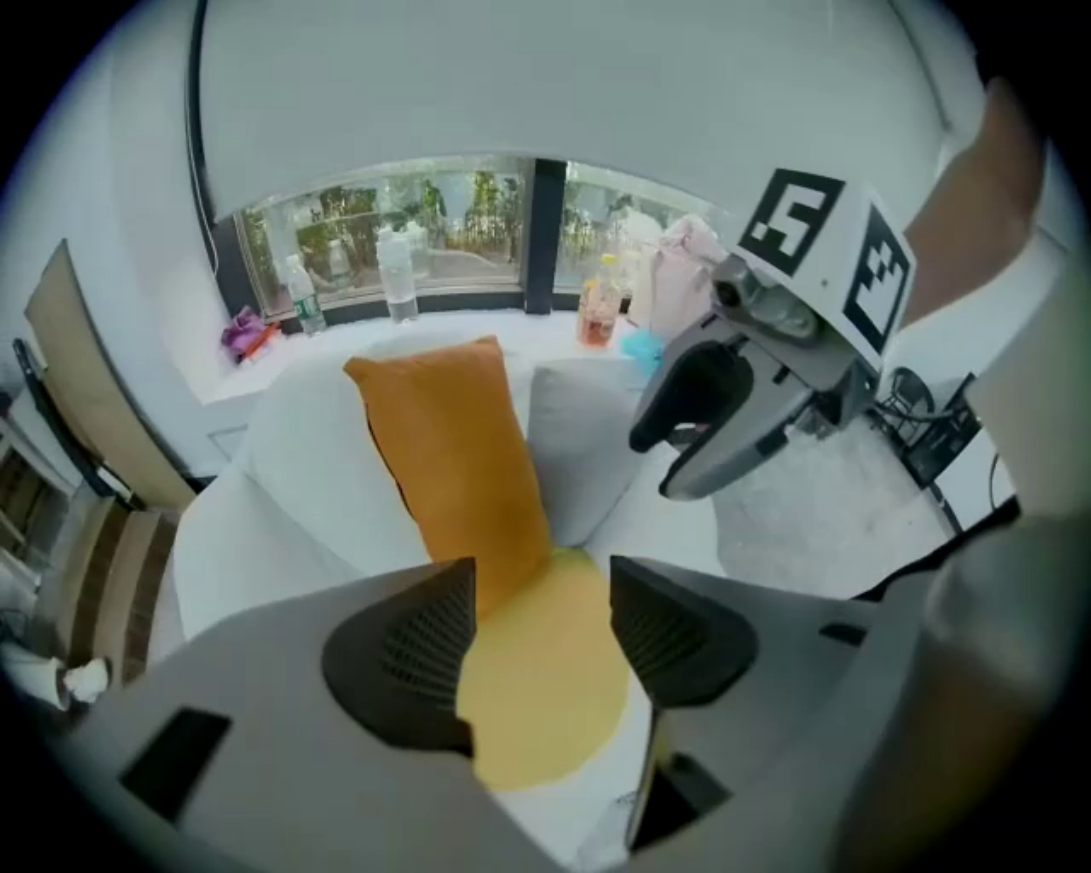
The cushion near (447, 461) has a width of 17 cm.
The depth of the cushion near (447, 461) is 29 cm.
